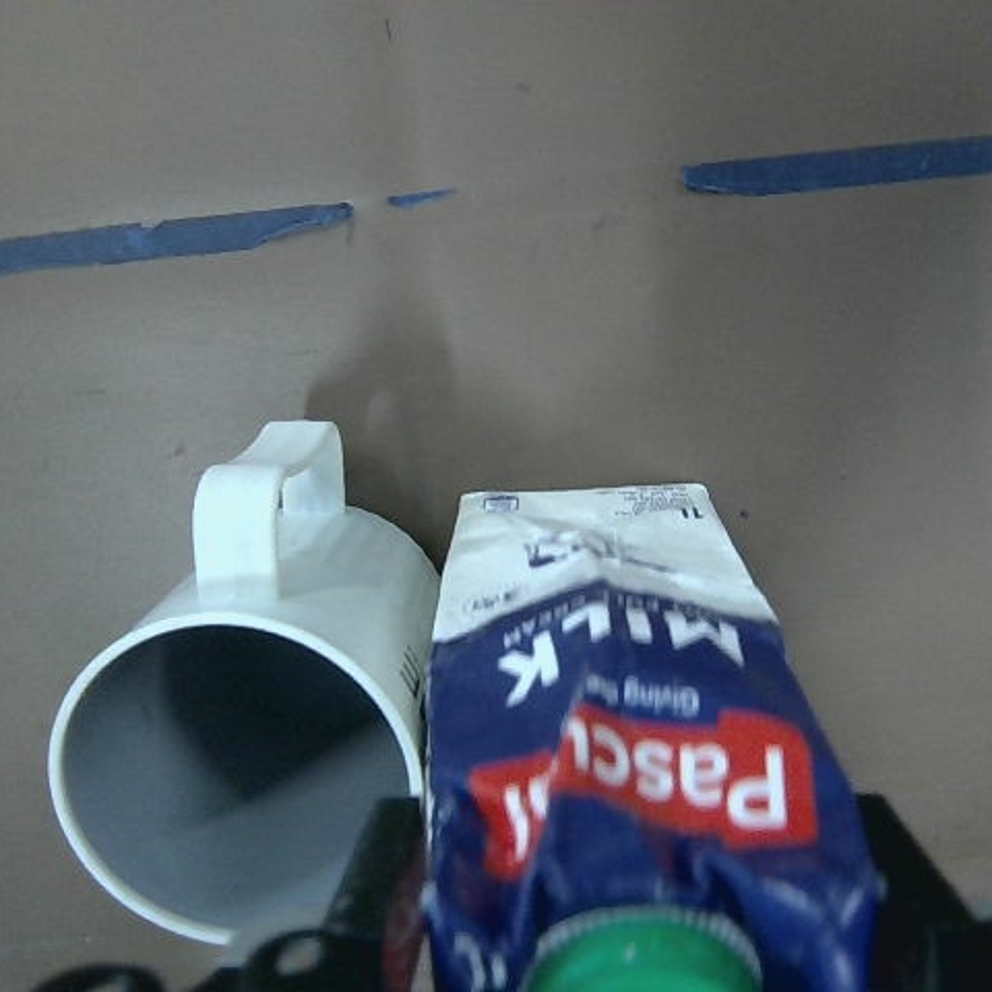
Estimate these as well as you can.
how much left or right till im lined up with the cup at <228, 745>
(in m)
0.101 m left

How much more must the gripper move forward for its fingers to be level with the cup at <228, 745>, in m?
~0.098 m

